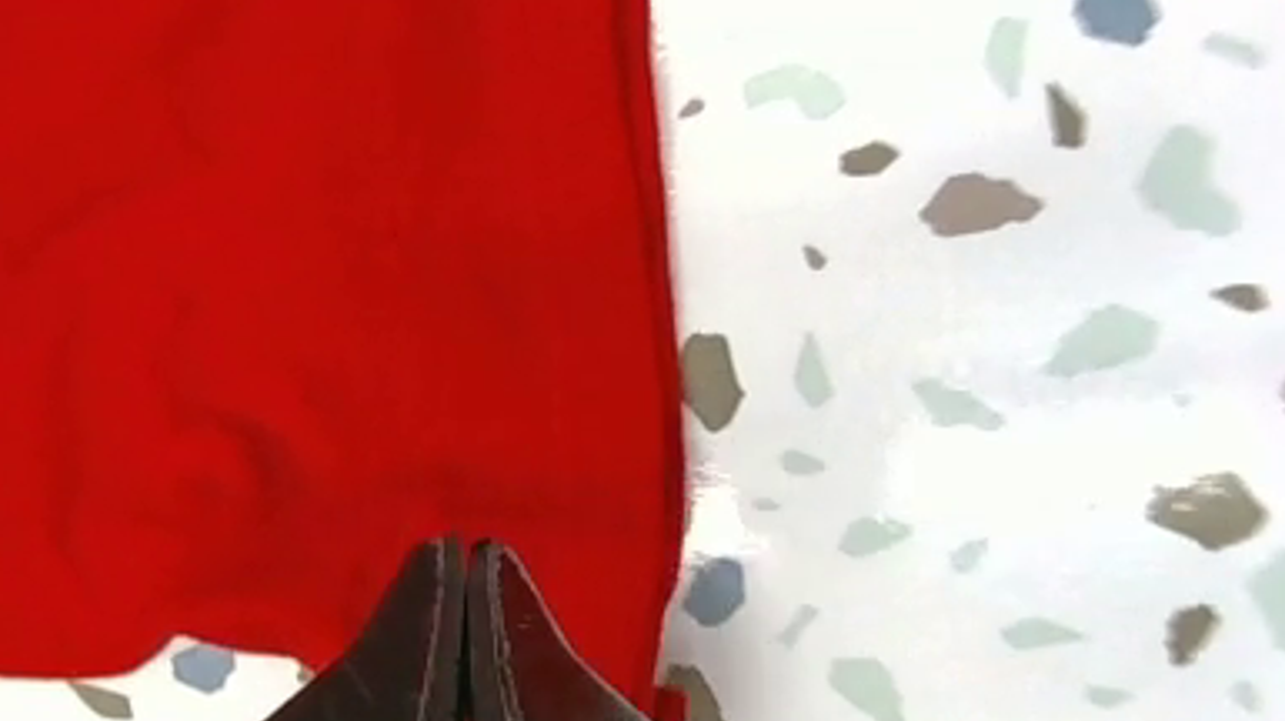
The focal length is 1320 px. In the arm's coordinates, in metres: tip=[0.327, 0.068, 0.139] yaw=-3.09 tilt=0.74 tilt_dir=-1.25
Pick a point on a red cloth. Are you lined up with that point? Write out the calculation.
Red cloth: at (25, 188)
Where the gripper would land if lowered vertically: (618, 395)
Error right in the picture ≈ -0.131 m
Error up in the picture ≈ 0.042 m
Picture right, in the arm's axes = (cos(yaw), sin(yaw)) = (cos(-3.09), sin(-3.09)) = (-0.999, -0.052)
Picture up, in the arm's axes = (-sin(yaw), cos(yaw)) = (0.052, -0.999)
Move = error right × picture right + error up × picture up = -0.131 × (-0.999, -0.052) + 0.042 × (0.052, -0.999) = (0.133, -0.035) m
Goal = tip + move = (0.327, 0.068) + (0.133, -0.035) = (0.460, 0.033) m
Distance to move = √(0.133² + (-0.035)²) = 0.138 m
Lined up (within 0.02 m)? 0.138 ≥ 0.02, so no
